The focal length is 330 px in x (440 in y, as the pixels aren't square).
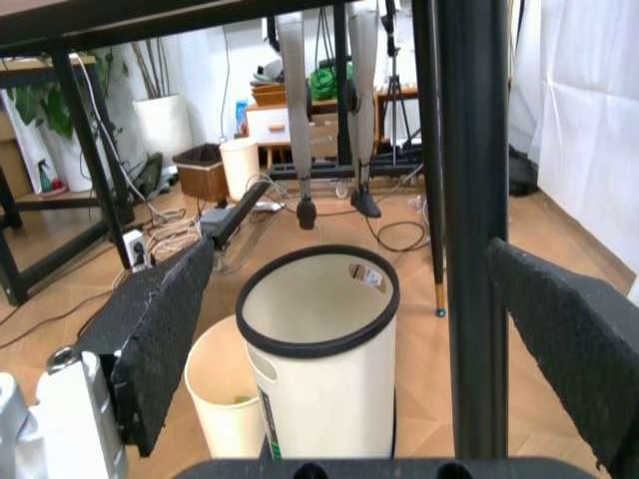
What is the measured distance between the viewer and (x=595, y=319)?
80 millimetres

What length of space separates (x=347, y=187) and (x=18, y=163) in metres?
2.900

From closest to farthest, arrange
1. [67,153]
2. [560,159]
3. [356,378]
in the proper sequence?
[356,378], [560,159], [67,153]

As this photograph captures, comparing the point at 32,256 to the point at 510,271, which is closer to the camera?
the point at 510,271

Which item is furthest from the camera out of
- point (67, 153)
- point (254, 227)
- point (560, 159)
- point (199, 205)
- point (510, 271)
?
point (67, 153)

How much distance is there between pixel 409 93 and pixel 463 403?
2.178m

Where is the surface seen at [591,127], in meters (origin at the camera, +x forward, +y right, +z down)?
(1.175, 1.006, -0.309)

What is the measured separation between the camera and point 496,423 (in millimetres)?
286

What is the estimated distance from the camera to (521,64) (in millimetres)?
1780

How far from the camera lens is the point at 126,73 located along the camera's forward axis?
287.4 centimetres

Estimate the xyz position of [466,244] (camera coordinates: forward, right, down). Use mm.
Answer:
(254, 118, 3)

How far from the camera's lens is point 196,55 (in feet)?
8.736

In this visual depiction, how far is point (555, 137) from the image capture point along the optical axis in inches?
55.04

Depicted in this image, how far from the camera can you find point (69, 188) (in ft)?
8.945

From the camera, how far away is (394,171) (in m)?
1.955

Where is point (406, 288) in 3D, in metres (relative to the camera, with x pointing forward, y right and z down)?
(1.208, 0.335, 0.137)

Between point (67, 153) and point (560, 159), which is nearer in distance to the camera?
point (560, 159)

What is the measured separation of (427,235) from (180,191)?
183.4 centimetres

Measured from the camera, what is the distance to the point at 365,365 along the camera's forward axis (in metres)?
0.375

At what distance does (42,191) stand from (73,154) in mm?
518

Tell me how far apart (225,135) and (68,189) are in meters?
1.378

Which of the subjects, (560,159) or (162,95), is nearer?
(560,159)

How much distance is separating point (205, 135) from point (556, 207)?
2.573 meters
